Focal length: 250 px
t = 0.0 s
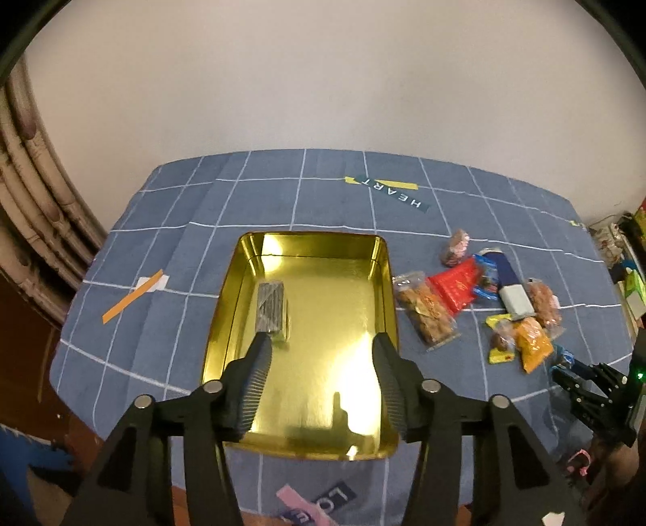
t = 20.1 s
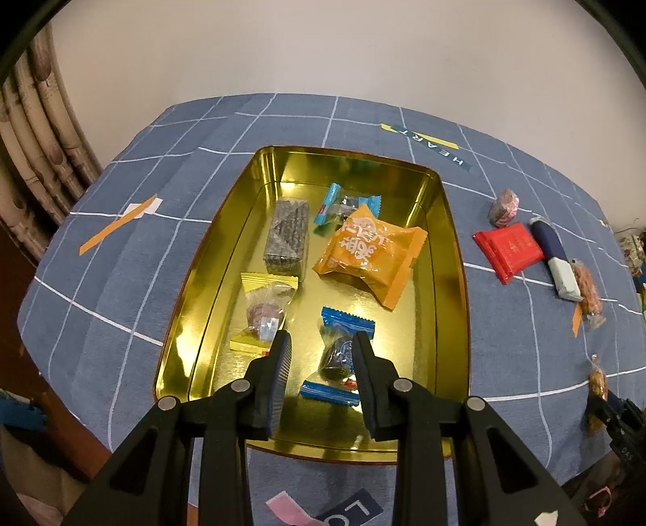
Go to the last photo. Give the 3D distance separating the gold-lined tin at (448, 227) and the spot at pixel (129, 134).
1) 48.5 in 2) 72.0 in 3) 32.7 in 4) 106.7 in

3

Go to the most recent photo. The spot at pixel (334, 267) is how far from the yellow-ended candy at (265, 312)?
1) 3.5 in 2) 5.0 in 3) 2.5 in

3

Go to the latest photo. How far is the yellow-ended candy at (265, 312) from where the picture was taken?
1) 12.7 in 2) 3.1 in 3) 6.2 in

3

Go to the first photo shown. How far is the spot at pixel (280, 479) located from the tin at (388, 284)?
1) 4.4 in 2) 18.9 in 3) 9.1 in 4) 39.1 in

3

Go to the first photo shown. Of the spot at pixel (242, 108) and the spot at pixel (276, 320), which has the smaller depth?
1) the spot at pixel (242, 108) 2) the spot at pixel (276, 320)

2

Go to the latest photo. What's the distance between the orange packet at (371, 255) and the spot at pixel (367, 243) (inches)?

0.3 in.

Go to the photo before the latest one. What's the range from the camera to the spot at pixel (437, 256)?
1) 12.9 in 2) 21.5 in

1

